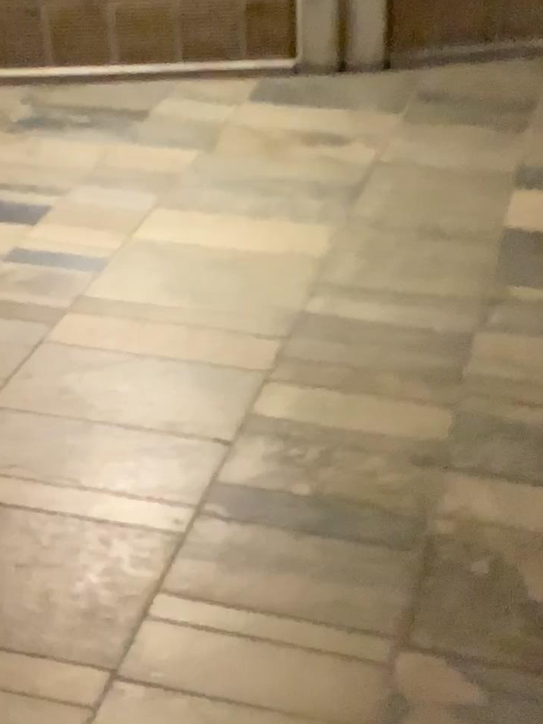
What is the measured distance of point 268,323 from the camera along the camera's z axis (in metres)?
3.04

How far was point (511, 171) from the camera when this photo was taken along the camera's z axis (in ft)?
12.5

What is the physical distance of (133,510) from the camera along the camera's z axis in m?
2.44

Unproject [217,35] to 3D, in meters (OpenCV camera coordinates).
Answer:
(-0.21, -1.28, 4.56)

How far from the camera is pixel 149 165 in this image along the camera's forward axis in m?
3.90

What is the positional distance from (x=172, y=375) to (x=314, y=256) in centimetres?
69

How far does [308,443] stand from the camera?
262cm

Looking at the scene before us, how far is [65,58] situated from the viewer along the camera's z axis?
457 cm

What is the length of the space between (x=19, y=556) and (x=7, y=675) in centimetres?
30

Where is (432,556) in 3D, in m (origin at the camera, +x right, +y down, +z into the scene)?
(0.31, 0.37, 2.31)

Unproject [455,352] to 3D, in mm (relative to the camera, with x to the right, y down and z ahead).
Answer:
(450, -24, 2902)

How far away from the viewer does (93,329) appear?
303 centimetres

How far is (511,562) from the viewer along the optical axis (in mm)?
2285

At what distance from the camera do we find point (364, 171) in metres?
3.83
